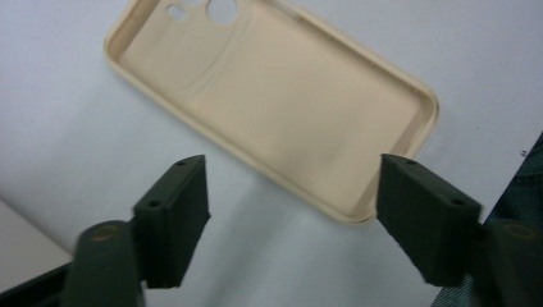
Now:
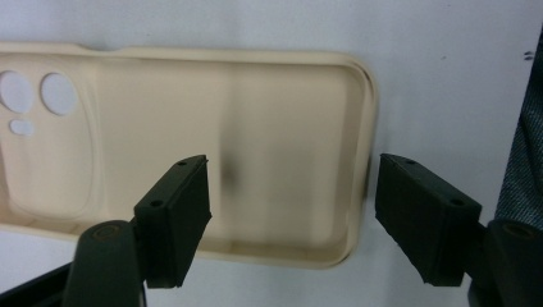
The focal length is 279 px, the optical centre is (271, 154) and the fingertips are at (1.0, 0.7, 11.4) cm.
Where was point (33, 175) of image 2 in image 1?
[156, 48]
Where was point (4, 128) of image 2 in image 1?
[163, 6]
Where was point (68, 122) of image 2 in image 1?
[215, 30]
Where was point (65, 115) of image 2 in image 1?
[216, 25]
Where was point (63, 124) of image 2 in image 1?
[209, 29]
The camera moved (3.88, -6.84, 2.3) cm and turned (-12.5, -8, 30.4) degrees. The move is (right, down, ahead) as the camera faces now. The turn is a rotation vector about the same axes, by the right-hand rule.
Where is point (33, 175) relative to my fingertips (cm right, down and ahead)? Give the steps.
In image 1: (156, 48)
Lens distortion: small
Corrected for the turn = (156, 48) rotated by (12.5, 8, -30.4) degrees = (137, 51)
Parallax in y = 51 - 175 = -124 px
Pixels from centre = 51 - 154 = -103 px
Depth = (focal length * move down - pixels from centre * move ahead) / parallax = (279 * (-6.84) - (-103) * 2.3) / (-124) = (-1908.36 - (-236.9)) / (-124) = -1671.46 / (-124) = 13.5 cm
Right of the camera = (x - centre x) * depth / focal length = (33 - 271) * 13.5 / 279 = -11.5 cm
Down from the camera = (y - centre y) * depth / focal length = (175 - 154) * 13.5 / 279 = 1.0 cm
Offset = (right, down, depth) - fingertips = (-11.5, 1.0, 13.5) - (1.0, 0.7, 11.4) = (-12.5, 0.3, 2.1) cm
Would the fingertips close on that exact spot? no
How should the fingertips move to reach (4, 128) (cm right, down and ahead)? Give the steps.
In image 1: (163, 6)
Lens distortion: small
Corrected for the turn = (163, 6) rotated by (12.5, 8, -30.4) degrees = (116, 7)
Parallax in y = 7 - 128 = -121 px
Pixels from centre = 7 - 154 = -147 px
Depth = (focal length * move down - pixels from centre * move ahead) / parallax = (279 * (-6.84) - (-147) * 2.3) / (-121) = (-1908.36 - (-338.1)) / (-121) = -1570.26 / (-121) = 13.0 cm
Right of the camera ≈ -12.6 cm
Down from the camera ≈ -1.2 cm
Offset = (right, down, depth) - fingertips = (-12.6, -1.2, 13.0) - (1.0, 0.7, 11.4) = (-13.6, -1.9, 1.6) cm
Would the fingertips close on that exact spot? no
